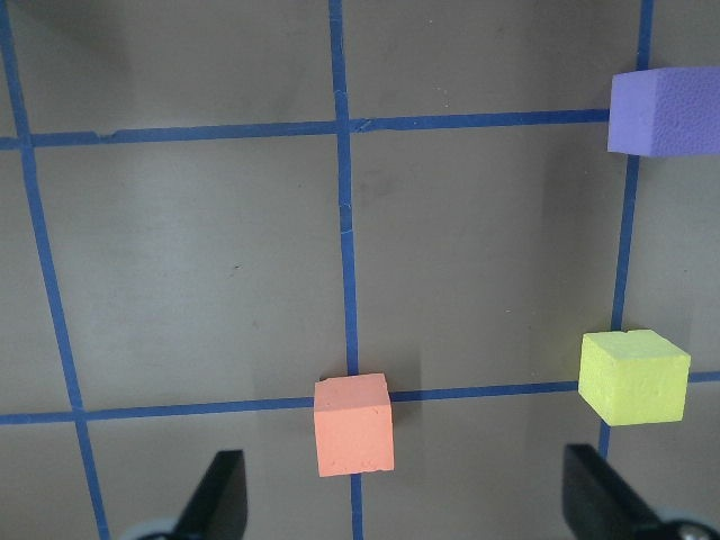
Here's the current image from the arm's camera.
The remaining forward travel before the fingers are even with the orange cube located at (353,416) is 24 centimeters.
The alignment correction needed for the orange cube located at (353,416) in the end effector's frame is 2 centimeters left and 8 centimeters down.
